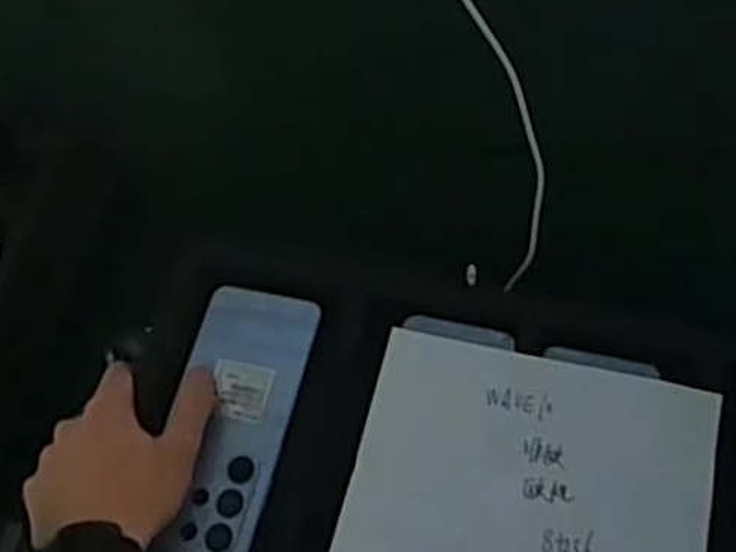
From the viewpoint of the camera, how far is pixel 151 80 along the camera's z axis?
930 mm

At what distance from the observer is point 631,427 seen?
1.685 ft

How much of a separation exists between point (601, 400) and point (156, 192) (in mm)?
554

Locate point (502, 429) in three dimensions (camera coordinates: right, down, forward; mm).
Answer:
(83, 92, 533)

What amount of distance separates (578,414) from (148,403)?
26.5cm

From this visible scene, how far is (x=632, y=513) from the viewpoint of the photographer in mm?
499

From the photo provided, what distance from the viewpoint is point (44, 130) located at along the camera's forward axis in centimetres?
88.1

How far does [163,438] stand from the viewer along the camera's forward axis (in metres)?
0.562

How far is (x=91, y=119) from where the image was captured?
2.958ft

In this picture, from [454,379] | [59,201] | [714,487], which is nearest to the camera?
[714,487]

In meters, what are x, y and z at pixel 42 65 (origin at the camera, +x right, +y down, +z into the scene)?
(-0.311, -0.207, 0.891)

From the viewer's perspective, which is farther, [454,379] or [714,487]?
[454,379]

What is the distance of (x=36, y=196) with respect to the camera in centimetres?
86.7

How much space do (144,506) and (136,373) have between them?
0.316ft

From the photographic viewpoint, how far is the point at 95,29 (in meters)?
0.911

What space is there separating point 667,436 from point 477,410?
4.48 inches

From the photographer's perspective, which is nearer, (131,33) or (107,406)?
(107,406)

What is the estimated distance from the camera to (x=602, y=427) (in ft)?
1.703

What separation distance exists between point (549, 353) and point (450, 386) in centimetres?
6.8

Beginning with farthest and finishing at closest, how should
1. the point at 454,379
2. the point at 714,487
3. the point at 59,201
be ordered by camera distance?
the point at 59,201 > the point at 454,379 > the point at 714,487

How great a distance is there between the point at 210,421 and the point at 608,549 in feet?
0.833

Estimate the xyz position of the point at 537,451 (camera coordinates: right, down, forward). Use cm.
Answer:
(10.3, 10.4, 52.5)
